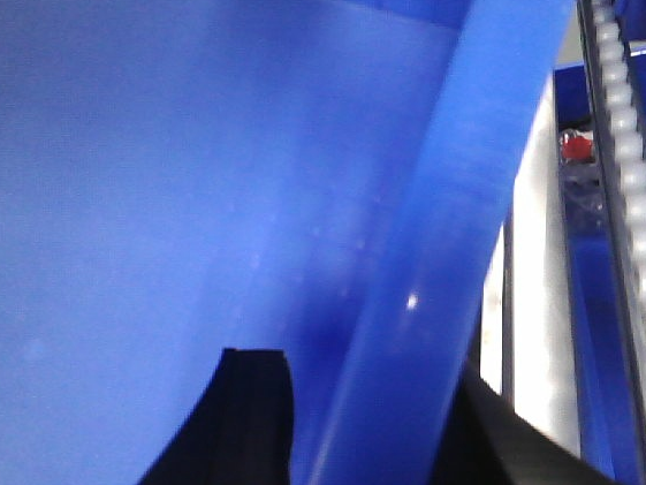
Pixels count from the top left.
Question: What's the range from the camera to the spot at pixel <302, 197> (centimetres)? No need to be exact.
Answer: approximately 26 centimetres

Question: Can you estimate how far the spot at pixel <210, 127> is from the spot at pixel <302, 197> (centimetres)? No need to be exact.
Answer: approximately 6 centimetres

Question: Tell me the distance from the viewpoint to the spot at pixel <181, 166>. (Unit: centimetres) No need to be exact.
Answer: approximately 26 centimetres

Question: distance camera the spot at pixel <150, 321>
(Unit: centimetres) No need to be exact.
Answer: approximately 25 centimetres

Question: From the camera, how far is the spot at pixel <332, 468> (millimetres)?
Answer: approximately 82 millimetres

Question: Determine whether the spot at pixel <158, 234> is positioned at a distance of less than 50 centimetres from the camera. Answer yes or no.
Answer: yes

